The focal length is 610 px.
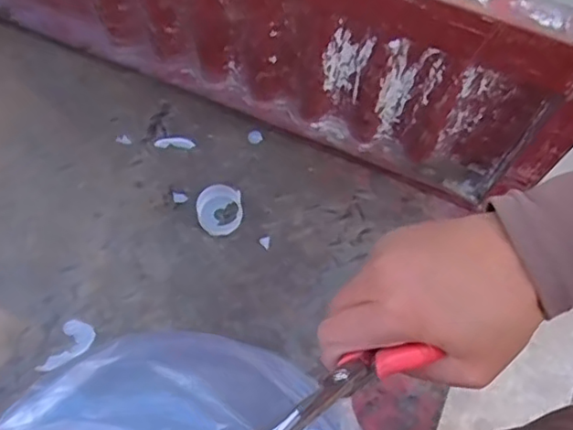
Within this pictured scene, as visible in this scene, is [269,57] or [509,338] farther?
[269,57]

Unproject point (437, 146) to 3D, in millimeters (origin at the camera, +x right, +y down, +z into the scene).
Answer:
(189, -86, 769)

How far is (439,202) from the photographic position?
2.649ft

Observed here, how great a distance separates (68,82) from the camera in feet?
2.799

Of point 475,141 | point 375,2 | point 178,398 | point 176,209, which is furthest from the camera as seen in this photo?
point 176,209

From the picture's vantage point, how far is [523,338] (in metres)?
0.281

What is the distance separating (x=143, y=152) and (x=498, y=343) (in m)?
0.627

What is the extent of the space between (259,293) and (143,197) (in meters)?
0.202

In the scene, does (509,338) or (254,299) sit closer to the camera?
(509,338)

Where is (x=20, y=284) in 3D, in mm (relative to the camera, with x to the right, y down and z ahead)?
(-329, 87, 742)

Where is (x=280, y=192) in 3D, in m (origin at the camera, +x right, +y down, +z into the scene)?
(-0.009, -0.030, 0.809)

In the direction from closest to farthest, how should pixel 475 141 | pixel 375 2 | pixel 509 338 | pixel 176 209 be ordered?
pixel 509 338
pixel 375 2
pixel 475 141
pixel 176 209

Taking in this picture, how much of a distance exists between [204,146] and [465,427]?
0.809 m

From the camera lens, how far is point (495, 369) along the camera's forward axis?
0.913 feet

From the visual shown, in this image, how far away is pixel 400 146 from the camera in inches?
31.18

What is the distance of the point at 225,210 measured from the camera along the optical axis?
0.792m

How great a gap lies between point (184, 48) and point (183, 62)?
0.024 meters

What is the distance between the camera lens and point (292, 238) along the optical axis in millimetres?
780

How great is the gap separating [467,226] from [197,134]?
22.42 inches

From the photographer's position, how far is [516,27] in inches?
20.04

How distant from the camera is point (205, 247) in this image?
2.574 ft

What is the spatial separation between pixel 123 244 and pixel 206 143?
0.569 feet
